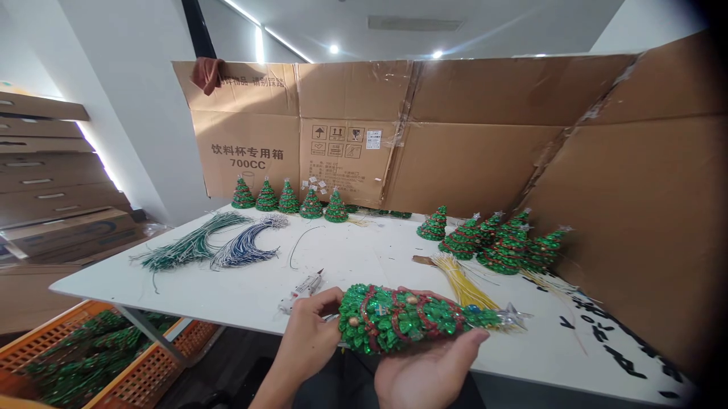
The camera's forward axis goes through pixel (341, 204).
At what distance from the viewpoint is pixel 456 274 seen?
466 millimetres

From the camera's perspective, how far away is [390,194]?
0.77 metres

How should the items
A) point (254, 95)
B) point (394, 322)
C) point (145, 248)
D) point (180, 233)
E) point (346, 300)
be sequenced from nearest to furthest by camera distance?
point (394, 322) → point (346, 300) → point (145, 248) → point (180, 233) → point (254, 95)

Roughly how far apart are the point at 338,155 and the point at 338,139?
3.02 inches

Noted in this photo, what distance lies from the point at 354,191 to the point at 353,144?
0.816ft

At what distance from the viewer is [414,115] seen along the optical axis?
59.9cm

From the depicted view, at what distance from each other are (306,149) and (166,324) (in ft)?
4.20

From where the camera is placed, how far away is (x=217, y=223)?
24.65 inches

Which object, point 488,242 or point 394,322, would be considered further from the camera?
point 488,242

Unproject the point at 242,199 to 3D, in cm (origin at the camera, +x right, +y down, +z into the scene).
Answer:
(-43.5, -3.0, 78.9)

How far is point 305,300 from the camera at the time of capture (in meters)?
0.25

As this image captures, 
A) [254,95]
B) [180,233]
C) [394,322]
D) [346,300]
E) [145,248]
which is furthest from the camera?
[254,95]

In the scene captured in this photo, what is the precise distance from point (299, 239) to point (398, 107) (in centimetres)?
66.3

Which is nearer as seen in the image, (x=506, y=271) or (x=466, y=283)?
(x=466, y=283)

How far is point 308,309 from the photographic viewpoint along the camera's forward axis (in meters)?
0.24

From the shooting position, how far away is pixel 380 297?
0.24 m

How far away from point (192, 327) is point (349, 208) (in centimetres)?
93.4

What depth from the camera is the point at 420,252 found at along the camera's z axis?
1.933 ft

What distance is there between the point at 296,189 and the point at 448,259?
681mm

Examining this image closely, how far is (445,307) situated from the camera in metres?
0.21

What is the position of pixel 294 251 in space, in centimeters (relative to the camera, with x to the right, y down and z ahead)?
(-14.0, 18.6, 53.9)

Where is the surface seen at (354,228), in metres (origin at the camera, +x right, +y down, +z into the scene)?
(0.049, 0.123, 0.709)

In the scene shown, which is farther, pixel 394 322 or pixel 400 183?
pixel 400 183
